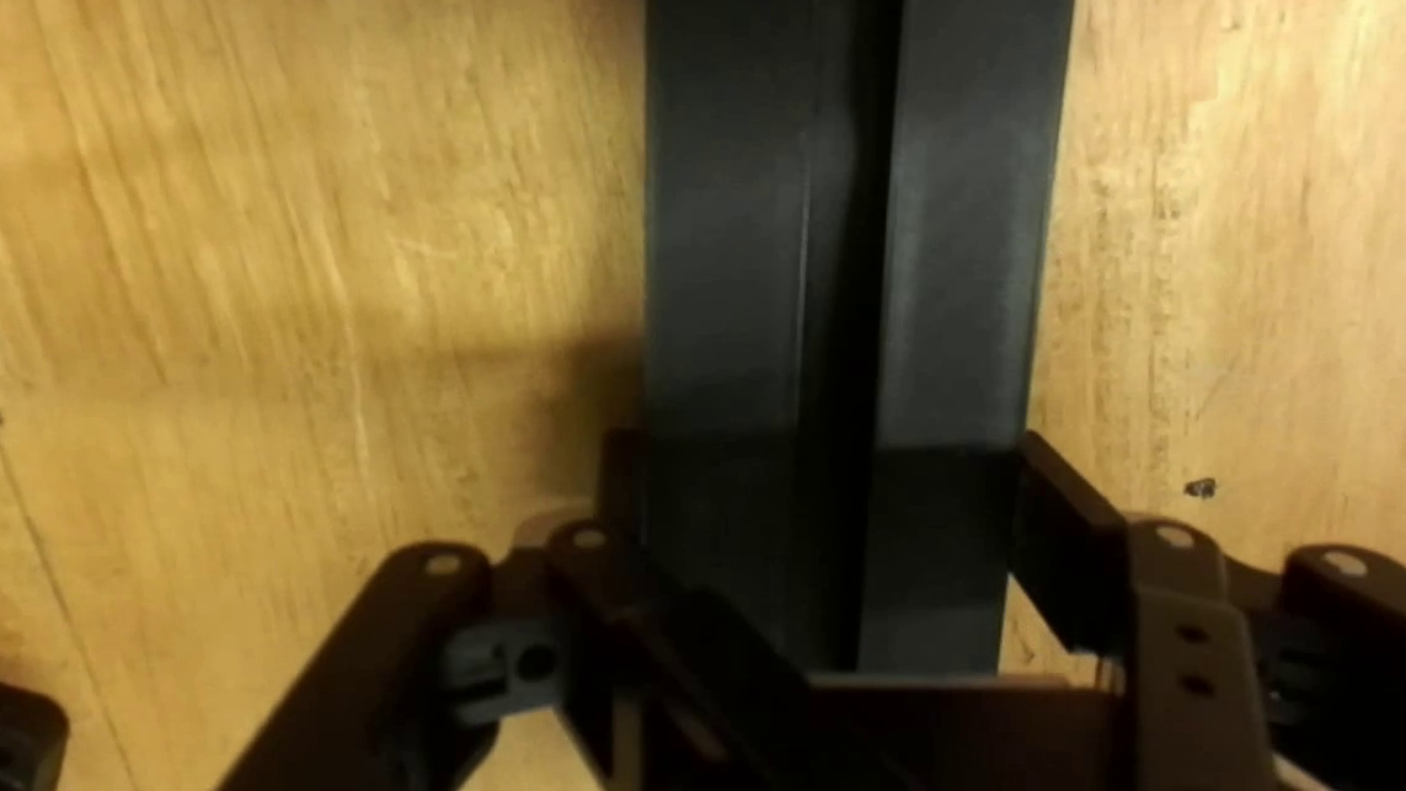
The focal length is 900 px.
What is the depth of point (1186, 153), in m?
0.156
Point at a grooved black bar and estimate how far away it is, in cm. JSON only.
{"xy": [988, 5], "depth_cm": 12.8}
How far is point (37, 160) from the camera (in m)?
0.158
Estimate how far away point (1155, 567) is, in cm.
11.3
